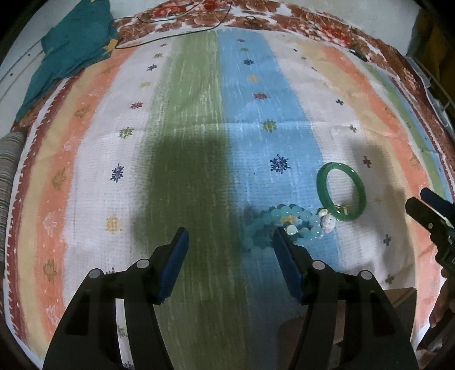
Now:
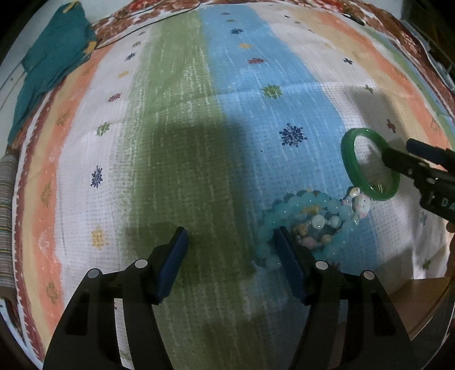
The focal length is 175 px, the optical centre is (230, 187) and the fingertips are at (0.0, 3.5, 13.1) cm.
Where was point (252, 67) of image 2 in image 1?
[256, 102]
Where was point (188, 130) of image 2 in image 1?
[200, 148]
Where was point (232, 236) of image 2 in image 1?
[226, 232]
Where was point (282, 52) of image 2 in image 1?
[283, 89]
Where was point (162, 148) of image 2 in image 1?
[178, 159]
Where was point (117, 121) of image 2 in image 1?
[139, 129]
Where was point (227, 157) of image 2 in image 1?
[228, 174]
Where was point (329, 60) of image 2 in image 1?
[323, 100]
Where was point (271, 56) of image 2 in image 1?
[274, 92]
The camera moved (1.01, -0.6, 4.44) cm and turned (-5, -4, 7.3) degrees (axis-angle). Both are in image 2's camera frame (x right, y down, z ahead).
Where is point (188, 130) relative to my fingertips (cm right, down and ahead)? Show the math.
In image 1: (200, 148)
Lens distortion: too large to triangulate
Depth ≈ 14.6 cm
Right of the camera ≈ -3.7 cm
Down from the camera ≈ -5.1 cm
Offset = (right, down, depth) − fingertips = (-3.7, -5.1, 14.6) − (0.0, 3.5, 13.1) = (-3.7, -8.6, 1.5) cm
Would the fingertips close on that exact spot? no
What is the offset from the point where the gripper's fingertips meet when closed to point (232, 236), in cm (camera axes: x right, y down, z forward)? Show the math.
In image 1: (226, 232)
Lens distortion: small
Without the rotation = (226, 232) rotated by (5, 4, -7.3) degrees = (243, 216)
Parallax in y = 216 − 236 = -20 px
Pixels from centre = 216 − 187 = 29 px
Depth = (focal length × move down − pixels from centre × move ahead) / parallax = (175 × (-0.6) − 29 × 4.44) / (-20) = (-105 − 128.76) / (-20) = -233.76 / (-20) = 11.7 cm
Right of the camera = (x − centre x) × depth / focal length = (232 − 230) × 11.7 / 175 = 0.1 cm
Down from the camera = (y − centre y) × depth / focal length = (236 − 187) × 11.7 / 175 = 3.3 cm
Offset = (right, down, depth) − fingertips = (0.1, 3.3, 11.7) − (0.0, 3.5, 13.1) = (0.1, -0.2, -1.4) cm
Would the fingertips close on that exact spot? yes
